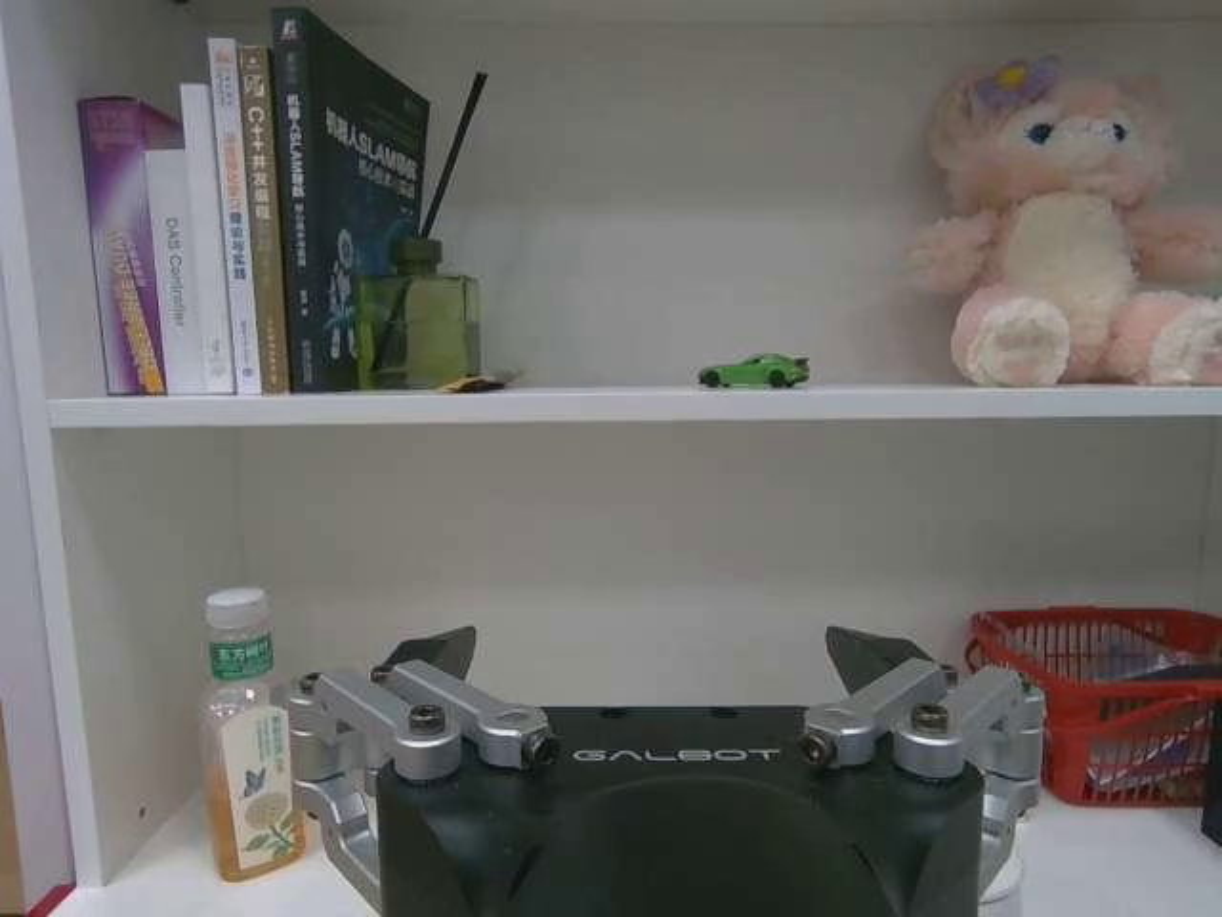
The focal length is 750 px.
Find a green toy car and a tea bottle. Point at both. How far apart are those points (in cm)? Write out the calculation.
Green toy car: pixel (755, 373), depth ≈ 54.5 cm
Tea bottle: pixel (251, 759), depth ≈ 52.3 cm
Difference across the image ≈ 44.9 cm
Depth difference = 54.5 - 52.3 = 2.2 cm
Distance = √(difference across the image² + depth difference²) = √(44.9² + 2.2²) = 45.0 cm
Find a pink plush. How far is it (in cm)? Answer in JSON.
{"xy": [1060, 237], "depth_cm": 58.2}
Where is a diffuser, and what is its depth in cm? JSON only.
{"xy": [417, 316], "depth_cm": 58.4}
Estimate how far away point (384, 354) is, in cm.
59.2
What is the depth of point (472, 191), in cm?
69.2
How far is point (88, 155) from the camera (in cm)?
51.3
